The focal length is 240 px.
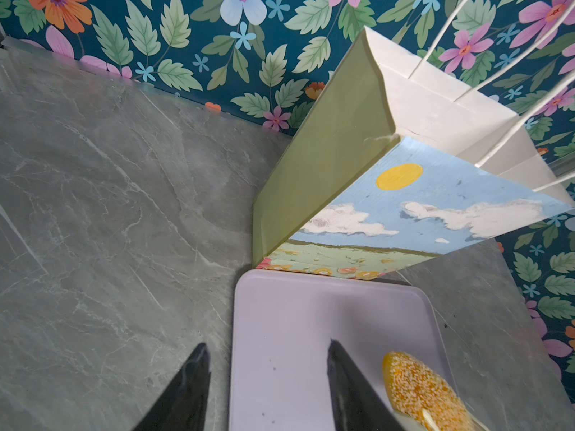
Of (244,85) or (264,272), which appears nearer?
(264,272)

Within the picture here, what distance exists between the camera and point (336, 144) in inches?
7.98

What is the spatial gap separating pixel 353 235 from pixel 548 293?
2.425 feet

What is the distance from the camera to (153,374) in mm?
251

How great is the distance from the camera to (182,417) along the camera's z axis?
2.46 inches

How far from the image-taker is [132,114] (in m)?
0.37

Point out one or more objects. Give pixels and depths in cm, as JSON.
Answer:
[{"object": "bag", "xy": [405, 209], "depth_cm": 21.6}]

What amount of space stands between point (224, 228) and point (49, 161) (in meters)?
0.24

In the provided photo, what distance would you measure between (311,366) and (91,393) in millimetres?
252

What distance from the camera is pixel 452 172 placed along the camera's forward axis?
0.17 meters

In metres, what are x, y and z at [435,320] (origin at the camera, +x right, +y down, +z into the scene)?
(0.267, 0.181, 0.459)

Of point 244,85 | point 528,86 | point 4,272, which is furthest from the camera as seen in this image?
point 528,86

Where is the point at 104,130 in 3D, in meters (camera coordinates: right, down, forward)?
(-0.275, -0.119, 0.342)

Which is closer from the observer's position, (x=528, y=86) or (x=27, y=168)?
(x=27, y=168)

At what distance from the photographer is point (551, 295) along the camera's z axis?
0.66 metres

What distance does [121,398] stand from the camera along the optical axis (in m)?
0.23

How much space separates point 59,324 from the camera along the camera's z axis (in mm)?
232

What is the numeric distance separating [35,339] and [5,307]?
0.04 m
